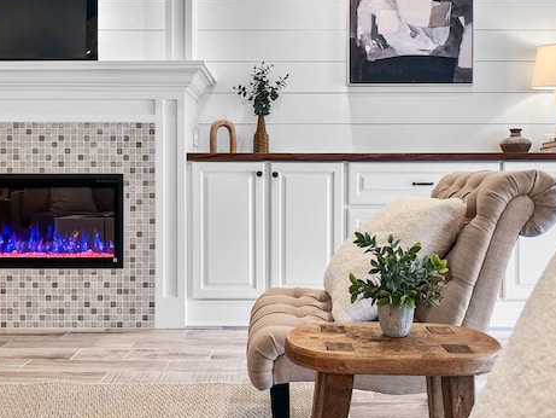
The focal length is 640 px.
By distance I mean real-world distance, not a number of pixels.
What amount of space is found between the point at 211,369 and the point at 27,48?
220 cm

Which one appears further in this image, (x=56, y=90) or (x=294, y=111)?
(x=294, y=111)

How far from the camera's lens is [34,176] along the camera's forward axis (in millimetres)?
3494

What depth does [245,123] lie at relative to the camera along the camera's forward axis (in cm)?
404

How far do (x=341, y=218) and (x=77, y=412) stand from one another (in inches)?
72.0

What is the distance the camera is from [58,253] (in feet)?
11.6

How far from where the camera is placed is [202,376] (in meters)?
2.70

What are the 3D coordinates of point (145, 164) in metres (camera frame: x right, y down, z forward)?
(-0.73, -0.24, 3.51)

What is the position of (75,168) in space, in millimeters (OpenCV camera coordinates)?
(-1111, -222, 3490)

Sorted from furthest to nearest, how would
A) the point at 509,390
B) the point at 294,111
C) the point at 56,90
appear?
the point at 294,111, the point at 56,90, the point at 509,390

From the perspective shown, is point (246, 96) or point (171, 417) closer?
point (171, 417)

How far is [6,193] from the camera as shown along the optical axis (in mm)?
3520

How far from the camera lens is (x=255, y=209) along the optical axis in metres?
3.58

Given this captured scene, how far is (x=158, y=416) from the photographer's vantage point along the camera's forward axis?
7.33ft

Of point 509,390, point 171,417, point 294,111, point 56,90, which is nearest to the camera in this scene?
point 509,390

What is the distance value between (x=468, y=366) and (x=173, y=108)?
2.50 meters

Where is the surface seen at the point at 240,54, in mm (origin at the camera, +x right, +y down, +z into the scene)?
(-236, -969, 4016)

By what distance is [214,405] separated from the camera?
7.70 feet

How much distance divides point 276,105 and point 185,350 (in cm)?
168

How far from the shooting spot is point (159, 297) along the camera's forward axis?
3.53 m

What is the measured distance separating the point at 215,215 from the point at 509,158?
1.65 meters

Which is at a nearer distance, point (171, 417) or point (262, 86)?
point (171, 417)

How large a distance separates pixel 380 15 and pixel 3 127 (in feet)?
7.69
